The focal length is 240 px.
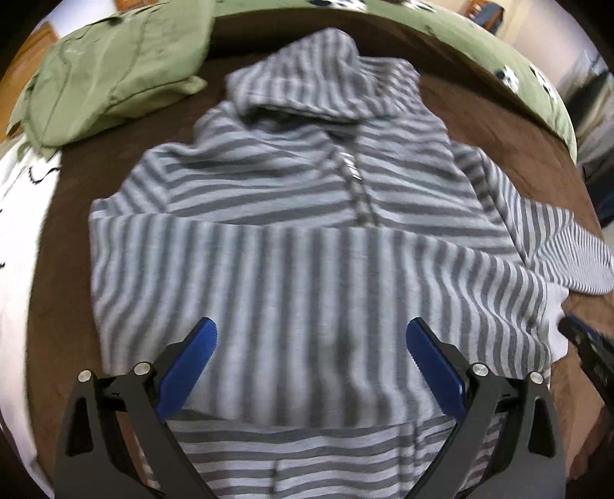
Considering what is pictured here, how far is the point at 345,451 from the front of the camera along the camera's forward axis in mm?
116

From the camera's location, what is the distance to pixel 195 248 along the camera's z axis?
0.16m

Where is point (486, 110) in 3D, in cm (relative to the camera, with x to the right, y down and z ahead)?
(34.7, -27.9, 29.3)

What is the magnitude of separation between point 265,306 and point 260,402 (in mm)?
66

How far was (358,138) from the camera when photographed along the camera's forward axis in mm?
201

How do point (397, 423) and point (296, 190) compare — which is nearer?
point (397, 423)

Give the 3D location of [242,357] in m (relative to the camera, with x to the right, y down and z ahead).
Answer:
(-0.043, 0.068, 0.140)

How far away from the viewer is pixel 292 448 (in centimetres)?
11.9

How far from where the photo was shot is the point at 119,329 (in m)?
0.13

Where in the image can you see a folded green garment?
(114, 65)

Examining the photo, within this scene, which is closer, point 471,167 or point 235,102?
point 235,102

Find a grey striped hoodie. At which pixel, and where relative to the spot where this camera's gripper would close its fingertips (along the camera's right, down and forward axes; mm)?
(307, 214), offset (-1, -64, 45)

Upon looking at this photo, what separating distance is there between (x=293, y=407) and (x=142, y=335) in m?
0.12

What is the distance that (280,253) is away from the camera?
165 mm

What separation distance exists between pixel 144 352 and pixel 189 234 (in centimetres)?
9.8

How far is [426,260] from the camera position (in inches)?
6.43

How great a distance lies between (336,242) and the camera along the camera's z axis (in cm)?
16.6

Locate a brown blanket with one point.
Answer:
(65, 268)

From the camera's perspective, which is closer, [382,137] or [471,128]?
[382,137]

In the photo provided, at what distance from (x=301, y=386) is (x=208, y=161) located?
0.626 feet
